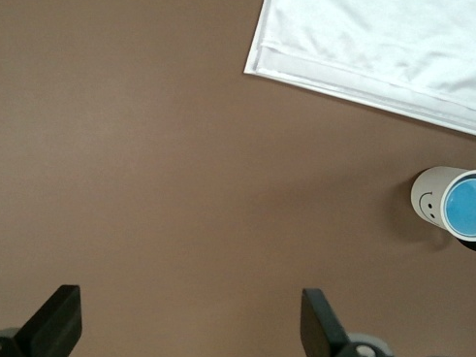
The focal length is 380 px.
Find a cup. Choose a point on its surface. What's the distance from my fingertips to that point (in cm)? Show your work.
Where the fingertips would meet: pixel (191, 306), depth ≈ 16.4 cm
Cup: pixel (467, 203), depth ≈ 51.6 cm
Ahead = object depth - fingertip depth = 51.6 - 16.4 = 35.2 cm
Right of the fingertips ≈ 36.0 cm
Down from the fingertips ≈ -0.8 cm
Distance = sqrt(ahead^2 + right^2 + down^2) = sqrt(35.2^2 + 36.0^2 + (-0.8)^2) = 50.4 cm
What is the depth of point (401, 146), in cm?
56.5
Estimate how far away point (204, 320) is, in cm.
58.8
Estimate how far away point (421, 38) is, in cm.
54.7
